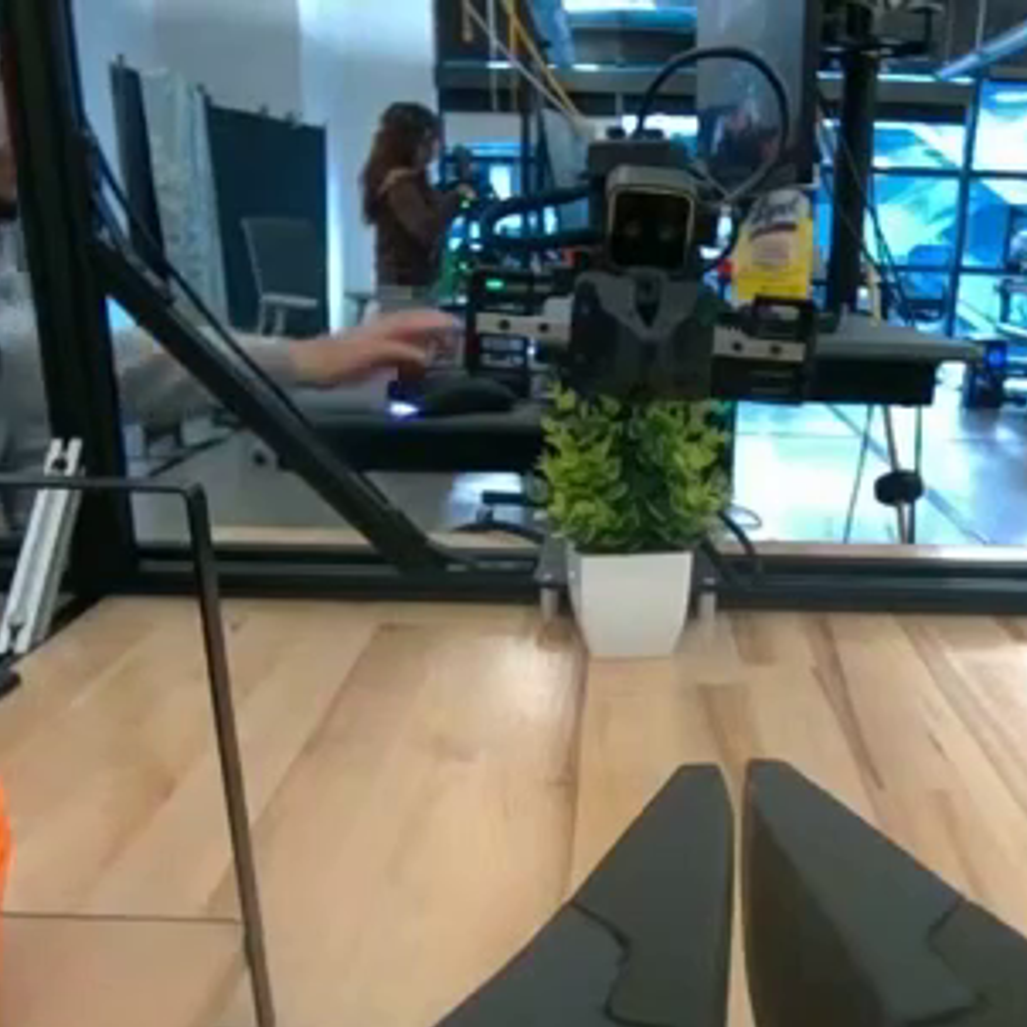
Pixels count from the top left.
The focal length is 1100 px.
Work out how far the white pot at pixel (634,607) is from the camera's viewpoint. Approx. 681 millimetres.
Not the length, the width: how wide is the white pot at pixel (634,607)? Approx. 69 millimetres.
